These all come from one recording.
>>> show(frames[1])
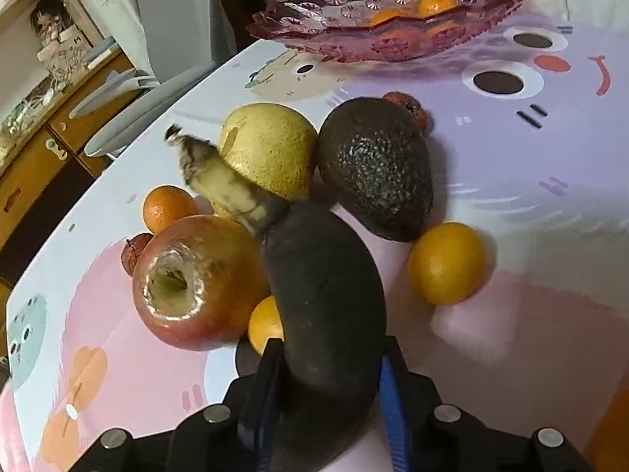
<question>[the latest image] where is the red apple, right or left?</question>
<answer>Left</answer>
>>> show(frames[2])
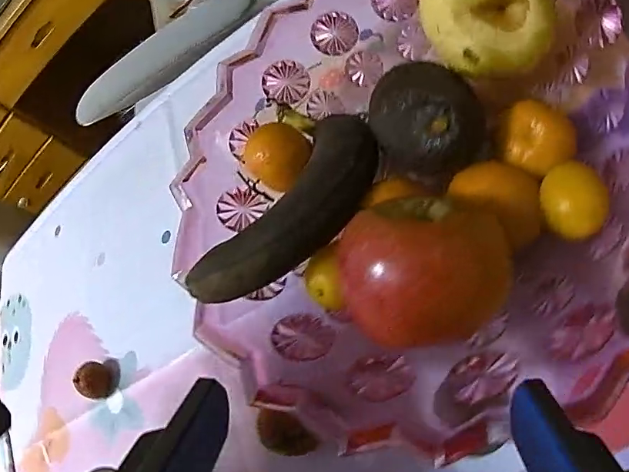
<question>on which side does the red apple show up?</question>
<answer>Right</answer>
